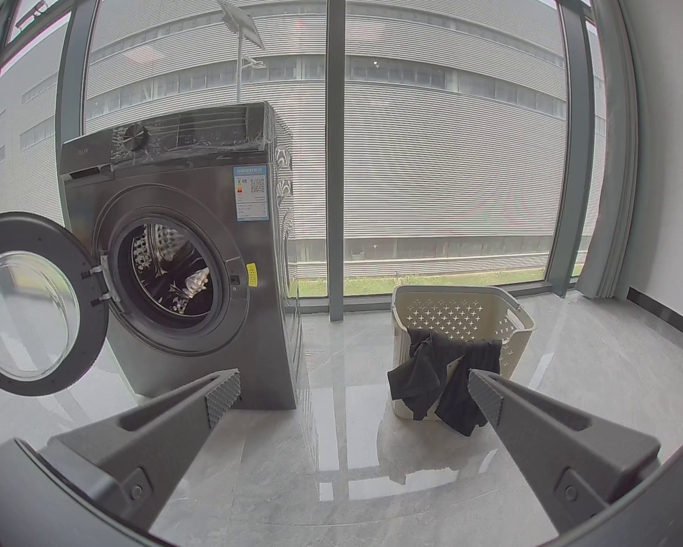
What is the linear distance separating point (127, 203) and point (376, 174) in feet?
3.13

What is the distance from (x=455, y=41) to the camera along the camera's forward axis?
0.82 meters

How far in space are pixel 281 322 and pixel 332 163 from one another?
0.66 metres

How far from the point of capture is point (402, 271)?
4.315 feet

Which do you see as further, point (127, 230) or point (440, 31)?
point (440, 31)

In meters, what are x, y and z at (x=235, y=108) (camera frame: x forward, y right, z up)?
(0.395, -0.211, 0.318)

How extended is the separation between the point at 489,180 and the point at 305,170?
962 millimetres

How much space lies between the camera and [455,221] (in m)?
1.21

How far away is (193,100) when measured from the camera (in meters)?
0.89

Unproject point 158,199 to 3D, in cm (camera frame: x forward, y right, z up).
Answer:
(45.2, -40.6, 15.3)

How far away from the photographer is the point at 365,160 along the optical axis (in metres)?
1.04

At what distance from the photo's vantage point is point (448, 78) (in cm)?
90.3

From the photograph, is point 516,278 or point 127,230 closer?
point 127,230

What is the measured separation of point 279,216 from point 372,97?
80.2cm

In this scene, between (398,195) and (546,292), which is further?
(546,292)

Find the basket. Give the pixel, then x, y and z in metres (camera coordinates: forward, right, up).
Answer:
(460, 308), at (0.773, 0.397, -0.122)

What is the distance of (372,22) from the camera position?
767 mm

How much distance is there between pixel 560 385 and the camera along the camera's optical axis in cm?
70.0
